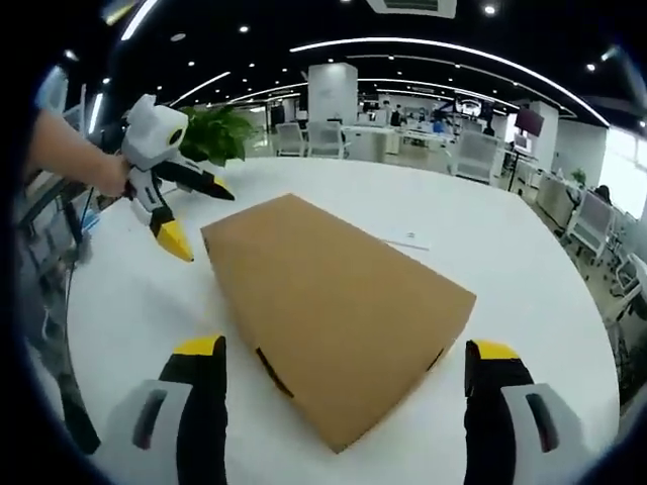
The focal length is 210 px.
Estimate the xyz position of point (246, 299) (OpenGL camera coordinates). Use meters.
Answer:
(-0.072, -0.041, -0.151)

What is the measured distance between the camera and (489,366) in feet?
0.21

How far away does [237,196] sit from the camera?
1.911 ft

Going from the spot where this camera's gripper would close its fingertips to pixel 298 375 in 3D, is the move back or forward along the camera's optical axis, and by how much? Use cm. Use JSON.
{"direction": "back", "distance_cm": 2.4}

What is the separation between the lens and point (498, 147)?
1552mm

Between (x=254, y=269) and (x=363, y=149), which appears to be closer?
(x=254, y=269)

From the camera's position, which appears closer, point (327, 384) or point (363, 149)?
point (327, 384)

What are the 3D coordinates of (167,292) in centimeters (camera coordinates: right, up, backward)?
(-28.6, -7.7, -26.3)

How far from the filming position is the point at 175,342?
7.67 inches

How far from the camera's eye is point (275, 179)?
0.70 metres

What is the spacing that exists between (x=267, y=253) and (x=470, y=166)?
7.596 ft

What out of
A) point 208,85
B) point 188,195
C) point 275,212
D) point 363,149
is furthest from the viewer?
point 208,85

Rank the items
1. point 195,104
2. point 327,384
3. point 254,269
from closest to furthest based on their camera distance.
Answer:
point 327,384, point 254,269, point 195,104

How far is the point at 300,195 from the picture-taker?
0.56 m

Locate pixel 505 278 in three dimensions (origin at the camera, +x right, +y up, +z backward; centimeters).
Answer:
(29.2, -5.6, -28.7)

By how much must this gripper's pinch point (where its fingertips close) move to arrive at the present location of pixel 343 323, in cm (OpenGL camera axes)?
(-0.9, 0.4, -0.8)

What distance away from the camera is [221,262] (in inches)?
7.43

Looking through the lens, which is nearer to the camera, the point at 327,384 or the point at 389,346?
the point at 327,384

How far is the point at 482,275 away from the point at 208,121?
2.543 ft

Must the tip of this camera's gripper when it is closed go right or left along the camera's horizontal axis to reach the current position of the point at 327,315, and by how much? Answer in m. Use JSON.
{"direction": "left", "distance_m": 0.020}

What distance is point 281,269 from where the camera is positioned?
181mm

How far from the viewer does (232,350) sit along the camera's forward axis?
20.1cm

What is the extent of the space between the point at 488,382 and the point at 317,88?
19.032 ft

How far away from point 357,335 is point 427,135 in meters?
3.31

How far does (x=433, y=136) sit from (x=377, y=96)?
3306 millimetres

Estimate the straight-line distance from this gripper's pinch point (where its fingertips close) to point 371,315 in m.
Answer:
0.02

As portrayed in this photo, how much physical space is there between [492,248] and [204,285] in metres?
0.54
